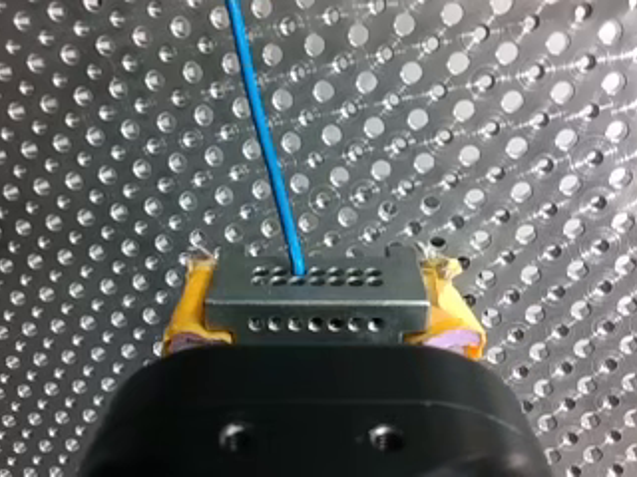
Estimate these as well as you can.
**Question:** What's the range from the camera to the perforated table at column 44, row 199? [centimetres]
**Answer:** 32 cm

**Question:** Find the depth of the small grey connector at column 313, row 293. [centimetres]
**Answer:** 11 cm

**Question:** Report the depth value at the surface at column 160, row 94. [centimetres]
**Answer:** 29 cm

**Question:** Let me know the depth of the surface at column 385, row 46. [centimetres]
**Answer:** 26 cm

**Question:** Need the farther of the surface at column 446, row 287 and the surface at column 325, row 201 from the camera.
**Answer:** the surface at column 325, row 201

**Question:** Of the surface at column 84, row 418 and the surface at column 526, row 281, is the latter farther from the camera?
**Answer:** no

